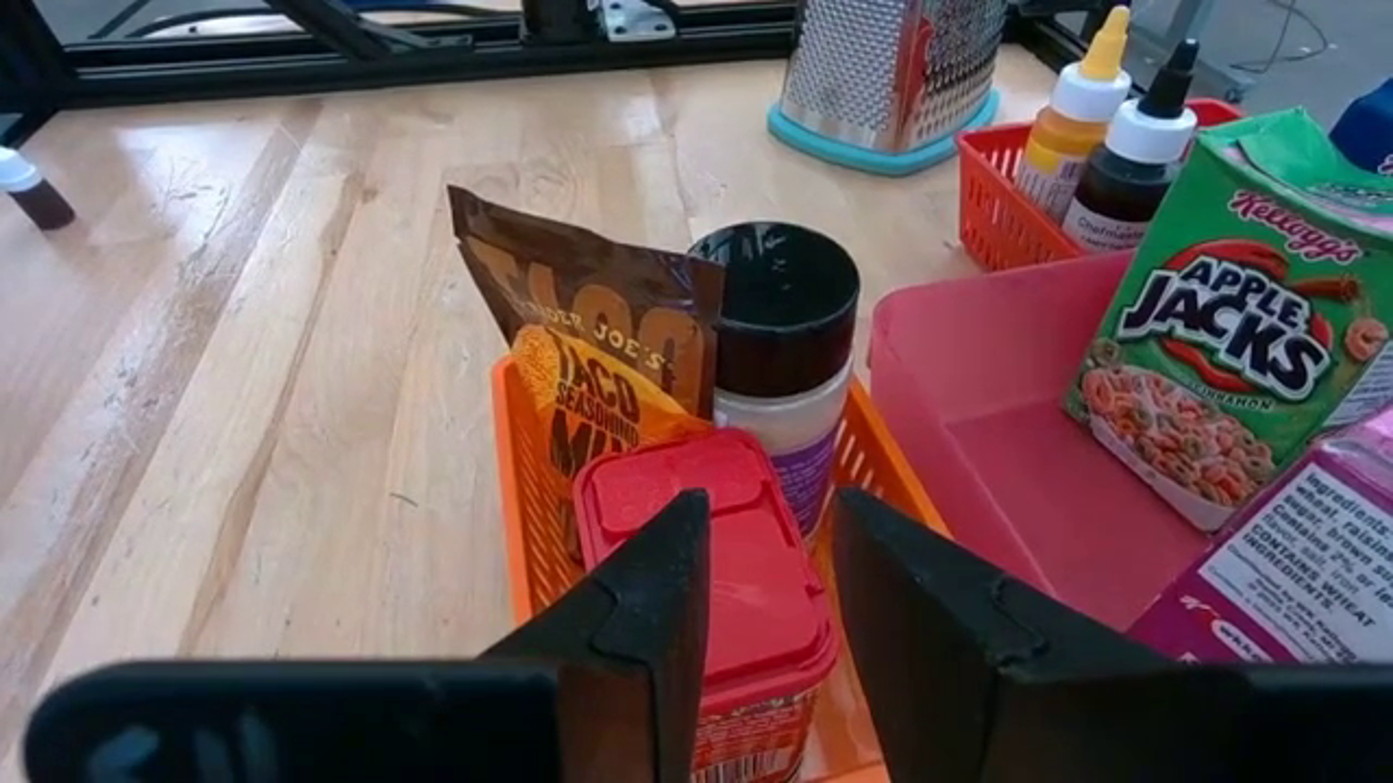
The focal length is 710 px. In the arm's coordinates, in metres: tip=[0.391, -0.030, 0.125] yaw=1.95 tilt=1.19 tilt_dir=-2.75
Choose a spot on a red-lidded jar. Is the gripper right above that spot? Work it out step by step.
Red-lidded jar: pixel (754, 577)
Spot straight below the gripper: (760, 647)
Gap right in the image ~ 0.000 m
Gap up in the image ~ 0.015 m
Image right, in the arm's axes = (cos(yaw), sin(yaw)) = (cos(1.95), sin(1.95)) = (-0.370, 0.929)
Image up, in the arm's axes = (-sin(yaw), cos(yaw)) = (-0.929, -0.370)
Move = gap right * image right + gap up * image up = 0.000 * (-0.370, 0.929) + 0.015 * (-0.929, -0.370) = (-0.014, -0.006) m
New position = tip + move = (0.391, -0.030) + (-0.014, -0.006) = (0.377, -0.036) m
Distance to move = sqrt((-0.014)**2 + (-0.006)**2) = 0.015 m
Lined up (within 0.02 m)? 0.015 < 0.02, so yes
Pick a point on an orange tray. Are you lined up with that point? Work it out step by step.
Orange tray: pixel (519, 490)
Spot straight below the gripper: (760, 647)
Gap right in the image ~ -0.064 m
Gap up in the image ~ 0.060 m
Image right, in the arm's axes = (cos(yaw), sin(yaw)) = (cos(1.95), sin(1.95)) = (-0.370, 0.929)
Image up, in the arm's axes = (-sin(yaw), cos(yaw)) = (-0.929, -0.370)
Move = gap right * image right + gap up * image up = -0.064 * (-0.370, 0.929) + 0.060 * (-0.929, -0.370) = (-0.032, -0.082) m
New position = tip + move = (0.391, -0.030) + (-0.032, -0.082) = (0.359, -0.112) m
Distance to move = sqrt((-0.032)**2 + (-0.082)**2) = 0.088 m
Lined up (within 0.02 m)? 0.088 >= 0.02, so no
